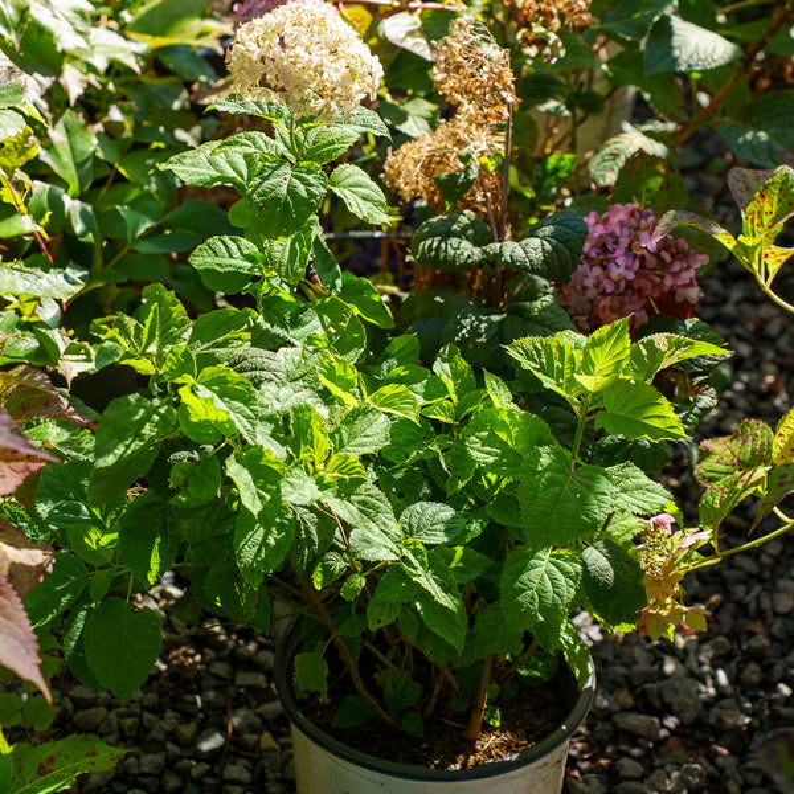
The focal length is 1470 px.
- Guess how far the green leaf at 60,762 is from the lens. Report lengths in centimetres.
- I'd say 103.4 centimetres.
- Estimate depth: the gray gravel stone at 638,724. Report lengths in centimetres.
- Approximately 142.5 centimetres.
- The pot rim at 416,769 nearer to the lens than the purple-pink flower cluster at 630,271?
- yes
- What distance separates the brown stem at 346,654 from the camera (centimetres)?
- Estimated at 114.4 centimetres.
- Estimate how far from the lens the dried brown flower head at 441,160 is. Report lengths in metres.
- Roughly 1.242 metres from the viewpoint.
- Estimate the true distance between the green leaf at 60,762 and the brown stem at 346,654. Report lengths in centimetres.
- 23.3 centimetres
